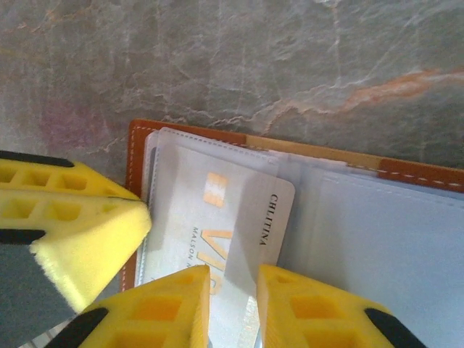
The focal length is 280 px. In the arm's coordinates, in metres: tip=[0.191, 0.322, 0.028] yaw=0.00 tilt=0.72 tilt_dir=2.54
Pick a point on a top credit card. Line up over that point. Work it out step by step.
Top credit card: at (232, 202)
Going straight down, the gripper lands at: (241, 274)
Error right in the picture ≈ -0.004 m
Error up in the picture ≈ 0.025 m
Picture right, in the arm's axes = (cos(yaw), sin(yaw)) = (cos(0.00), sin(0.00)) = (1.000, 0.000)
Picture up, in the arm's axes = (-sin(yaw), cos(yaw)) = (0.000, 1.000)
Move = error right * picture right + error up * picture up = -0.004 * (1.000, 0.000) + 0.025 * (0.000, 1.000) = (-0.004, 0.025) m
New position = tip + move = (0.191, 0.322) + (-0.004, 0.025) = (0.187, 0.347) m
Distance to move = sqrt((-0.004)^2 + 0.025^2) = 0.025 m
Lined up already (within 0.02 m)? 0.025 >= 0.02, so no
